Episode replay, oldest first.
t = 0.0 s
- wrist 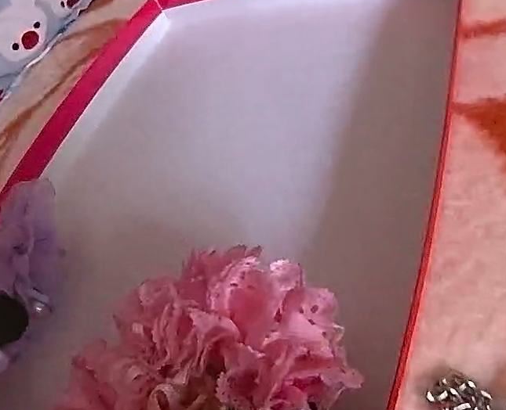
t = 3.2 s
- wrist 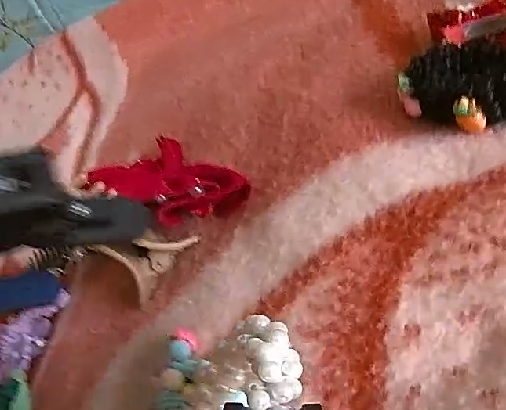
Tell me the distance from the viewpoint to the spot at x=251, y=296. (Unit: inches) Around 7.9 in.
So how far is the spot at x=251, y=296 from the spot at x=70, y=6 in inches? Around 19.0 in, point to point.
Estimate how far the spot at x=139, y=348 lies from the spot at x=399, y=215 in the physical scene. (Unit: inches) I get 5.2 in.
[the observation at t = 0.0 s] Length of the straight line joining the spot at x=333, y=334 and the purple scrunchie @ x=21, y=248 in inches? Looks like 5.4 in.
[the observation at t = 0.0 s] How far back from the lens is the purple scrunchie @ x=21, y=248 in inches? Its depth is about 7.3 in.
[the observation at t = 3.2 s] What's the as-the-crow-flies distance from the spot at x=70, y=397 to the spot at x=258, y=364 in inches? I get 5.7 in.
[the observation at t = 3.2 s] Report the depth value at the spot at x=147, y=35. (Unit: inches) It's roughly 18.2 in from the lens.
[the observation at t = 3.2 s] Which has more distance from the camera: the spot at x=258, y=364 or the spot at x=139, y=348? the spot at x=139, y=348
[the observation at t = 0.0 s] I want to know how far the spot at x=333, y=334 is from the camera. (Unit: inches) Roughly 4.6 in.
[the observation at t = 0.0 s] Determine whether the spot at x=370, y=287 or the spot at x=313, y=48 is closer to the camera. It looks like the spot at x=370, y=287 is nearer.
